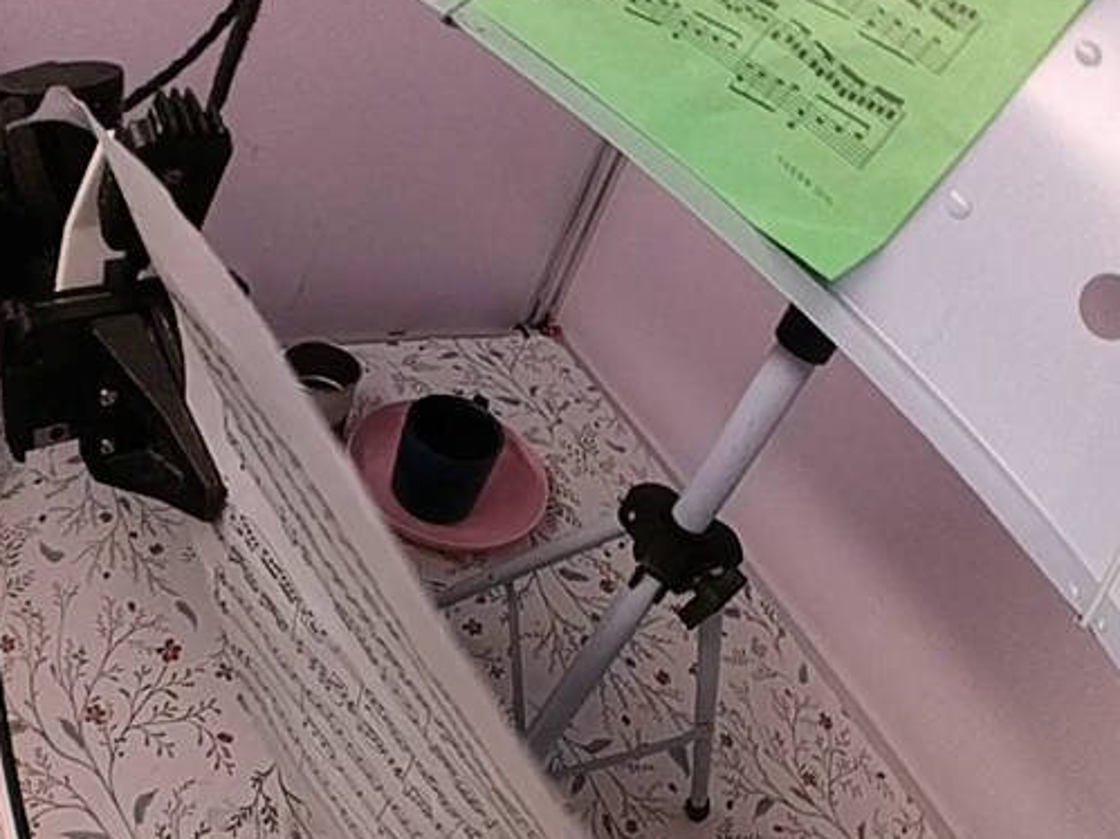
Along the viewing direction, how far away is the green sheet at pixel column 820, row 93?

20.2 cm

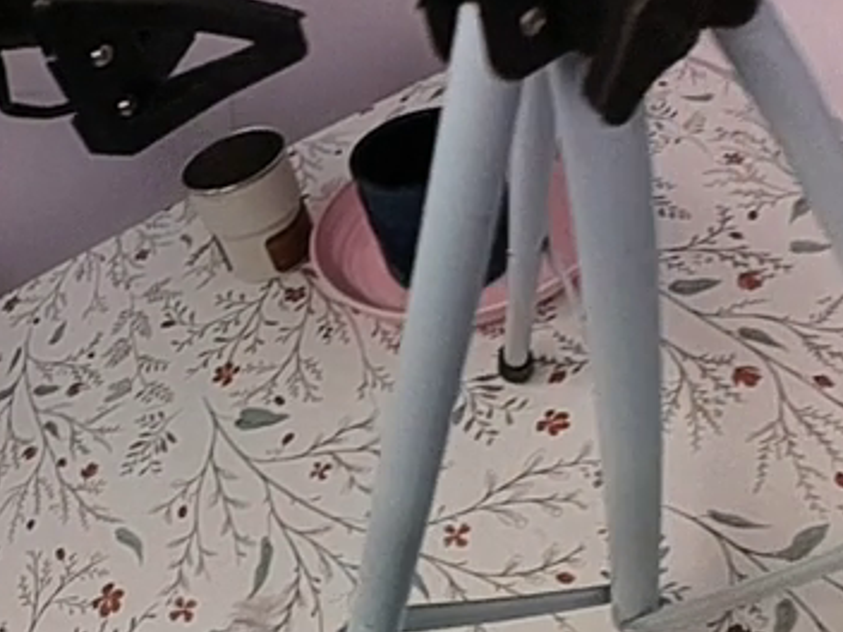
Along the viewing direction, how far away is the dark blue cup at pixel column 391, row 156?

50.4 cm

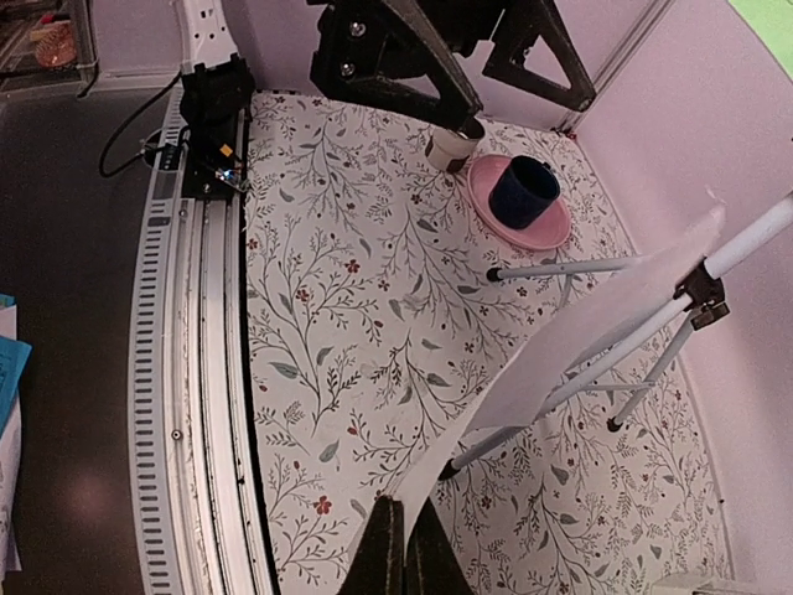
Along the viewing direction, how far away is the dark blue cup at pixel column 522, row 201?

59.2 cm

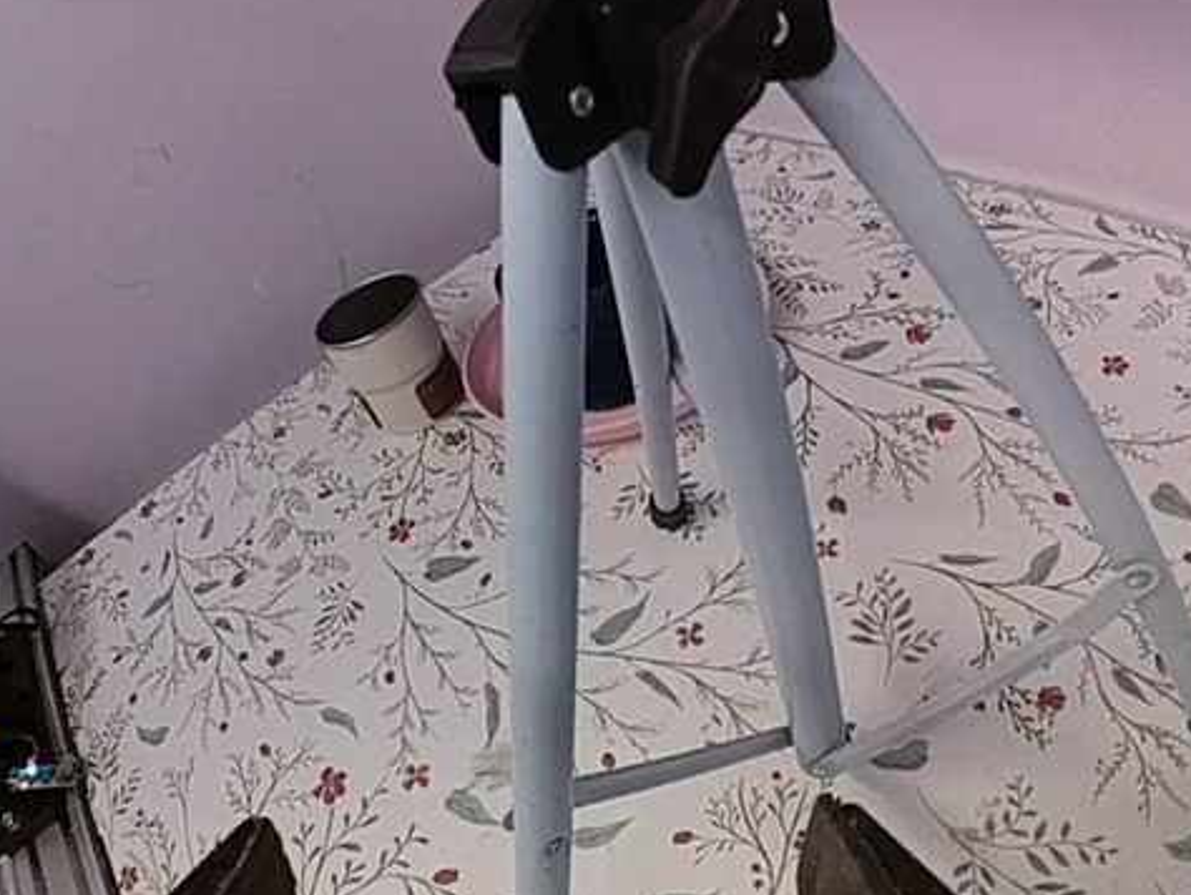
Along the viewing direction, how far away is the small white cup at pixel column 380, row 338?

50.7 cm

